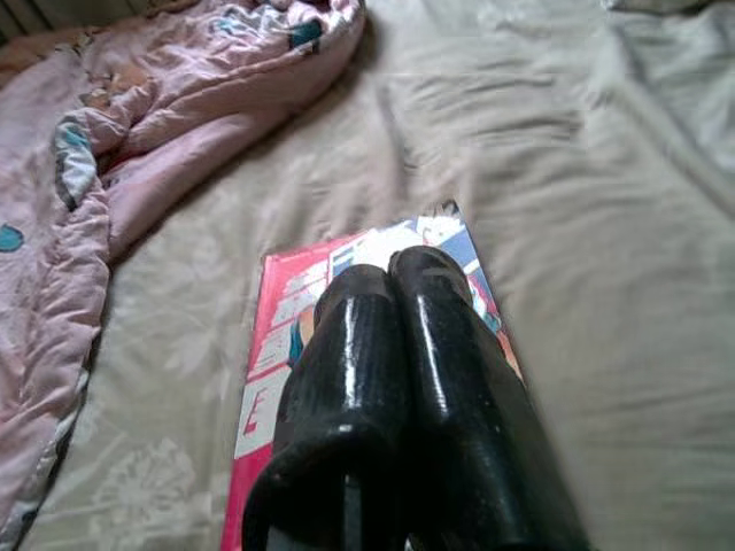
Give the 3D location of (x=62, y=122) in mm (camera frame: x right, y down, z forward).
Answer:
(-314, -156, 476)

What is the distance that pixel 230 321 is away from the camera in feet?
1.048

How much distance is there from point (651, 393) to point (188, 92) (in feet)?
1.757

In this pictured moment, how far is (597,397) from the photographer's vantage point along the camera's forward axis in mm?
207

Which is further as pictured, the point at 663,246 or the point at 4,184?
the point at 4,184

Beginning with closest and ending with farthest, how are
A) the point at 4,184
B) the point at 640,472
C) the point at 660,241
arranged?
the point at 640,472 < the point at 660,241 < the point at 4,184

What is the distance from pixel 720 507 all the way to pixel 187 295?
0.337 metres

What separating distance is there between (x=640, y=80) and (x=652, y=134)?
0.266ft

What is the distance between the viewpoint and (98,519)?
0.797 feet

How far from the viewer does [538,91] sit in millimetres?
426

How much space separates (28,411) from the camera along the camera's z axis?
0.948 feet

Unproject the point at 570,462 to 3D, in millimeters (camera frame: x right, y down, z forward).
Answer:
(88, 81, 192)

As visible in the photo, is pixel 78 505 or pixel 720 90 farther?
pixel 720 90

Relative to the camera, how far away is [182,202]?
46.8 cm

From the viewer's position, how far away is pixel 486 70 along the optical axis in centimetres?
48.3

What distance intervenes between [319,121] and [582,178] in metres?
0.296

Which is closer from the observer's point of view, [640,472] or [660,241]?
[640,472]

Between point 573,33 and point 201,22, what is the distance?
68.6 cm

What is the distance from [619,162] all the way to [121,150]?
51.7 cm

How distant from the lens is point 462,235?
30.7cm

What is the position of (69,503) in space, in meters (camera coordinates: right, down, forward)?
(-0.163, 0.129, 0.255)

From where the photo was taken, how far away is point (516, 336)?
0.243 m

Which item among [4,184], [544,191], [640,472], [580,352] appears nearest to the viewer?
[640,472]
